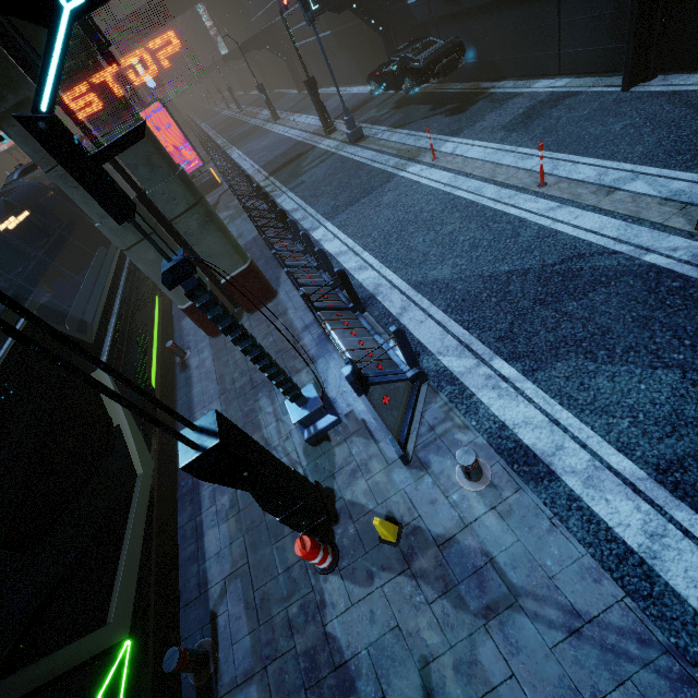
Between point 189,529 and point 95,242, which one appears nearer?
point 189,529

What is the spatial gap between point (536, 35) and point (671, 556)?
14539 millimetres

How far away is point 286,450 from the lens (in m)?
6.13

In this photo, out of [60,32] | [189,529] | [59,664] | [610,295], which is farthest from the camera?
[189,529]

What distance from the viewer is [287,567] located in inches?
190

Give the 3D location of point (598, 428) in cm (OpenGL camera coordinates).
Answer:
(309, -98, -433)

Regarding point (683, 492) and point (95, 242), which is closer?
point (683, 492)

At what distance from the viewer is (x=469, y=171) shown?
9664 mm

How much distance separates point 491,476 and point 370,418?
6.75 feet

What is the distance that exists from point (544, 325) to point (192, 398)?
24.7 ft

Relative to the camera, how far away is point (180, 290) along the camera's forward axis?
8562 millimetres

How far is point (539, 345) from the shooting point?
5.40 metres

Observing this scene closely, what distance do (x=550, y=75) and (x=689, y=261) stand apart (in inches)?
396

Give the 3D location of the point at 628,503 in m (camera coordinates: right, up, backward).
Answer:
(3.01, -1.66, -3.75)

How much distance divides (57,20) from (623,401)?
6.71 meters

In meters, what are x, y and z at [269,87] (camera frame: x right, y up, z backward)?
(-9.07, 29.96, -40.03)

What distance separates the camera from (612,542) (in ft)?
11.8

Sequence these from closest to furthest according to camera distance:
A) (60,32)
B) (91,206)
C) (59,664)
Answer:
(60,32), (59,664), (91,206)

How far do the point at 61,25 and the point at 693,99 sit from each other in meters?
11.4

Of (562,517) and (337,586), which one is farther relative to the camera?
(337,586)

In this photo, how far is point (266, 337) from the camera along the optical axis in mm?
8641

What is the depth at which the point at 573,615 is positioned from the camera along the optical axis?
339cm

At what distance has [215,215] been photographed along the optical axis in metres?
8.10
